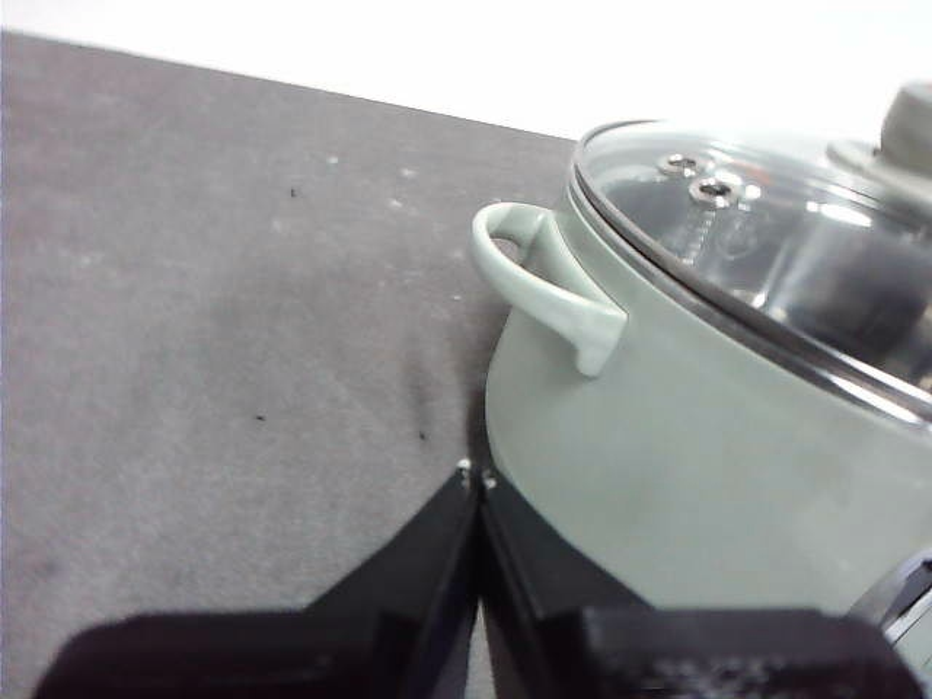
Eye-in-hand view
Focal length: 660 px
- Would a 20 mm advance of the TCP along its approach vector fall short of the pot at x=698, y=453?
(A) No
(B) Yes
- B
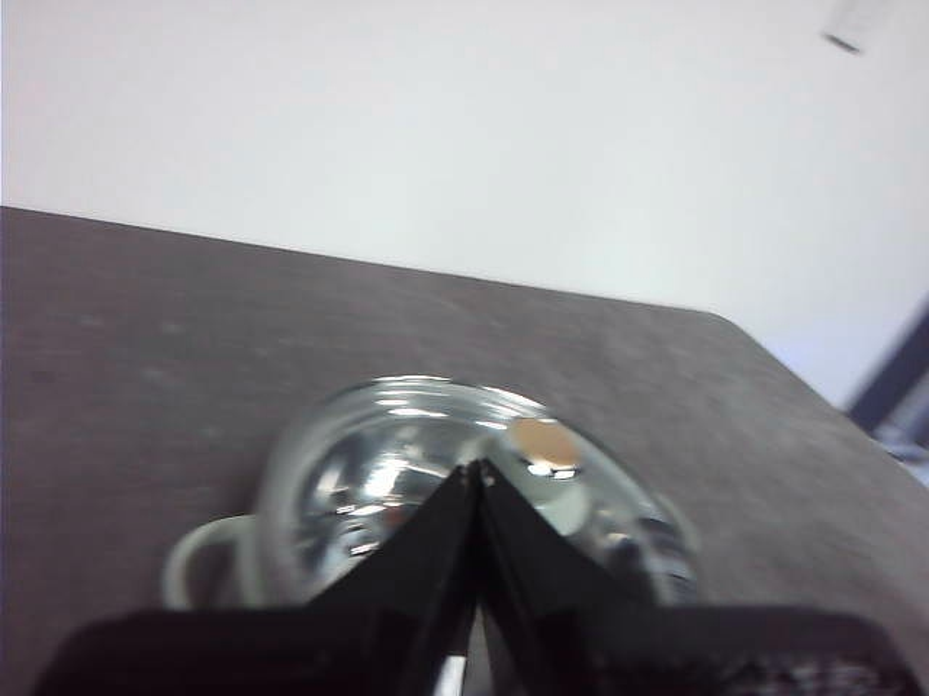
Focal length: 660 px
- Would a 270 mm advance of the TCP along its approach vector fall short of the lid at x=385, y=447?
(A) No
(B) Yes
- A
